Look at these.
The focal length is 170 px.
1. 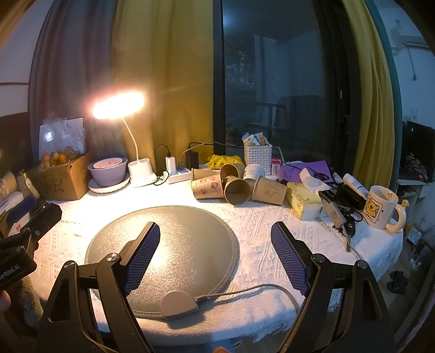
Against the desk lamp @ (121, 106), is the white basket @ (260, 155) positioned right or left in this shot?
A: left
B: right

B

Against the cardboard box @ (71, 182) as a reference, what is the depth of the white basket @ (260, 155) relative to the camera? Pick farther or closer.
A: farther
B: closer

A

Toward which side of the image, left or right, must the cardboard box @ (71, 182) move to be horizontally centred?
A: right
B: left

A

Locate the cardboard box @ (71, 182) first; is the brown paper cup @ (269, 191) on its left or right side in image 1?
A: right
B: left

A

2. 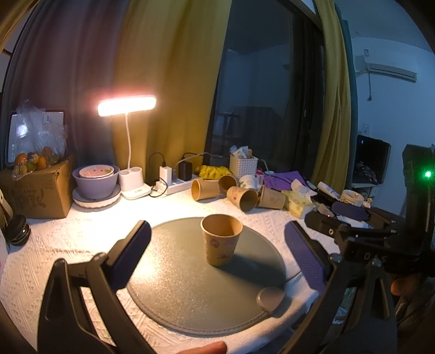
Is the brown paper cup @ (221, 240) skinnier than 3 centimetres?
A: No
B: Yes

A

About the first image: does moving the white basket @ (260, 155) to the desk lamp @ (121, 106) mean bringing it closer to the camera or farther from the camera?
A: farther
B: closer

B

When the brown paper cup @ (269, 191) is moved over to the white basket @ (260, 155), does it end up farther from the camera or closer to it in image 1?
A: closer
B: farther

B

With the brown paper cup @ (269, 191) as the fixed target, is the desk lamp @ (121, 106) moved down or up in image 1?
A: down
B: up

A

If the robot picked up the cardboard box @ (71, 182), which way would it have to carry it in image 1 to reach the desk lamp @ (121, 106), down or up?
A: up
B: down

A

